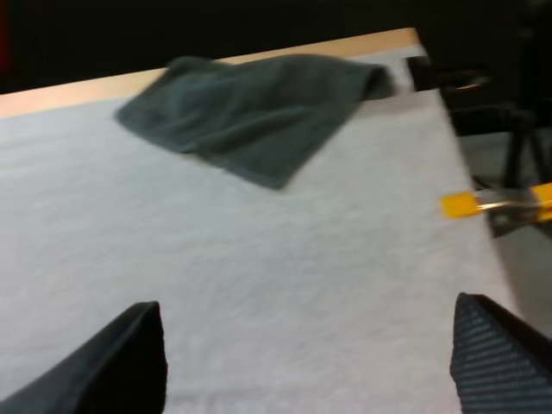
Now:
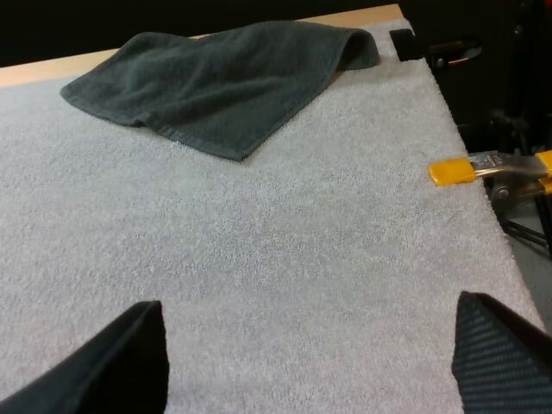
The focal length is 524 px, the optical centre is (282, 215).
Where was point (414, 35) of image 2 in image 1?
[429, 63]
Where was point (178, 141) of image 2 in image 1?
[222, 169]
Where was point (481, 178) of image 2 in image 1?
[485, 211]
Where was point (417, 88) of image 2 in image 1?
[429, 121]
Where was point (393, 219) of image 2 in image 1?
[409, 248]
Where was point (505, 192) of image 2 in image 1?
[506, 221]
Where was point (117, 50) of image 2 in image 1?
[160, 73]
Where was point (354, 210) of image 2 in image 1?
[376, 238]
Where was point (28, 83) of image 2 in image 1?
[82, 104]
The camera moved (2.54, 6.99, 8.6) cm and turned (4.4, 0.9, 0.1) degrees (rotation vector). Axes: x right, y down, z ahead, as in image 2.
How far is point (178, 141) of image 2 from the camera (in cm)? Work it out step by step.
Same point in image 1: (222, 169)
Lens distortion: small
With the camera's turn undone = (222, 169) rotated by (-4.4, -0.9, -0.1) degrees = (214, 209)
Disparity in y = 209 - 141 = 68 px
Pixels from centre = 209 - 215 = -6 px
Depth = (focal length * move down - pixels from centre * move ahead) / disparity = (524 * 6.99 - (-6) * 8.6) / 68 = (3662.76 - (-51.6)) / 68 = 3714.36 / 68 = 54.6 cm
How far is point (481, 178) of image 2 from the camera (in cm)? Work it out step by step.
Same point in image 1: (485, 211)
Lens distortion: small
With the camera's turn undone = (485, 211) rotated by (-4.4, -0.9, -0.1) degrees = (476, 251)
Disparity in y = 251 - 178 = 73 px
Pixels from centre = 251 - 215 = 36 px
Depth = (focal length * move down - pixels from centre * move ahead) / disparity = (524 * 6.99 - 36 * 8.6) / 73 = (3662.76 - 309.6) / 73 = 3353.16 / 73 = 45.9 cm
